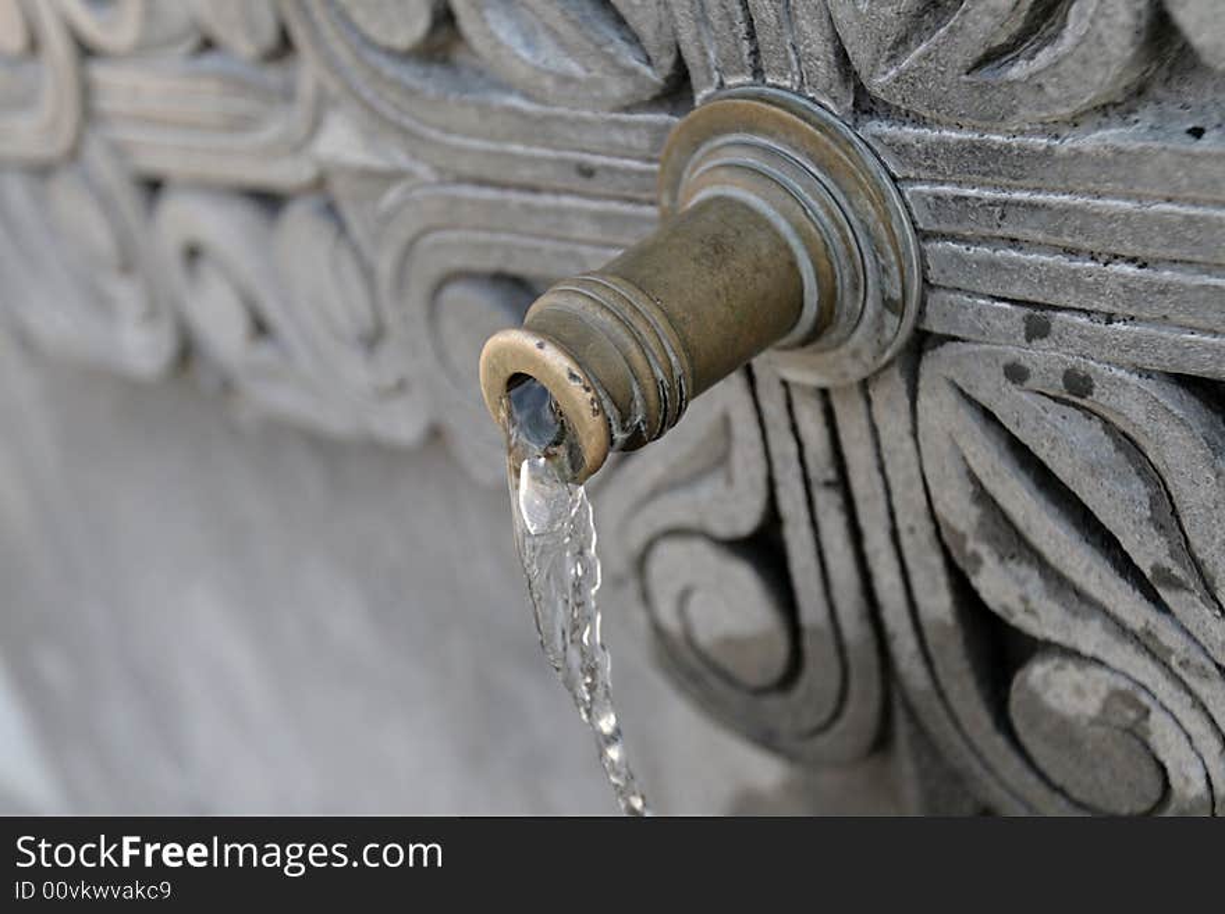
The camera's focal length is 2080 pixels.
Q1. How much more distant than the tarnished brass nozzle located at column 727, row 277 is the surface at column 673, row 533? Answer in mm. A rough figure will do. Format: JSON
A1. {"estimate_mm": 110}

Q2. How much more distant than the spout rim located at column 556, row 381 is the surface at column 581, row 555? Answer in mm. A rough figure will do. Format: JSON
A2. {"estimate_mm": 71}

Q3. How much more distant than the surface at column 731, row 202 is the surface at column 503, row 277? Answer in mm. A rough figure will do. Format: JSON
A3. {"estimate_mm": 99}

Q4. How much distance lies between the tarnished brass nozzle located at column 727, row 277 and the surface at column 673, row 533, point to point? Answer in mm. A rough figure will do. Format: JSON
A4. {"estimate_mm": 122}

